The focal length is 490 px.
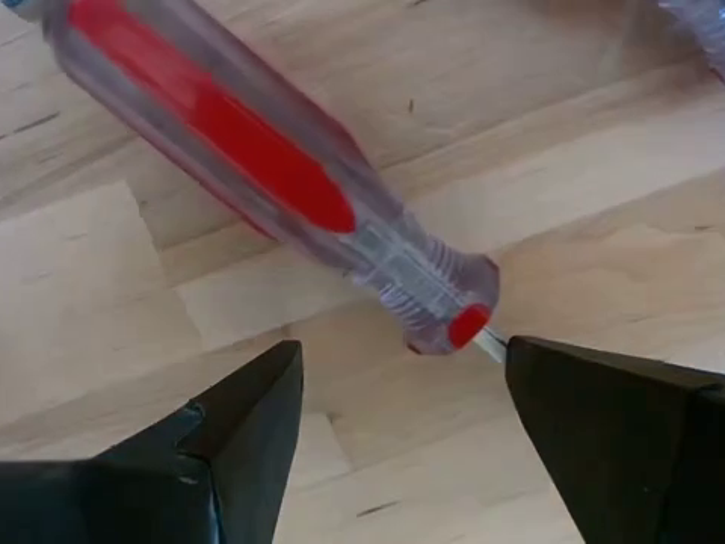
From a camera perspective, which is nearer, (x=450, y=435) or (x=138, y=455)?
(x=138, y=455)

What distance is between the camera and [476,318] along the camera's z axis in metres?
0.099

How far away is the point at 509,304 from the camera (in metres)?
0.118

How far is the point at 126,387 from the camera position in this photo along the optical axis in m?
0.115

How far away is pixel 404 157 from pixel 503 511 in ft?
0.327

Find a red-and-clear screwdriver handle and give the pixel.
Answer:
[268,173]

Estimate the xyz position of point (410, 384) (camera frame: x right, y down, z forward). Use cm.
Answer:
(1.2, 2.8, 12.1)

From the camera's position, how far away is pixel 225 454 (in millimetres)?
62

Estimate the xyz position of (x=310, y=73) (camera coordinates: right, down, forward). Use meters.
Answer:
(-0.011, -0.041, 0.101)

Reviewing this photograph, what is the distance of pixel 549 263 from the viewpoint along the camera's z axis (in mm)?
116

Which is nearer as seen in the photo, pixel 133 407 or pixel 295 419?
pixel 295 419

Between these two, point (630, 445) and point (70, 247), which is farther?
point (70, 247)

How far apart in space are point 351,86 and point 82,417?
9.9 cm

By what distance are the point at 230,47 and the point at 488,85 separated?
0.053 m

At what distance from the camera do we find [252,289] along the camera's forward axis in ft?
0.366

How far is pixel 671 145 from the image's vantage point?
0.111 metres

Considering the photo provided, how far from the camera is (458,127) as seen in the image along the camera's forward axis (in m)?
0.106
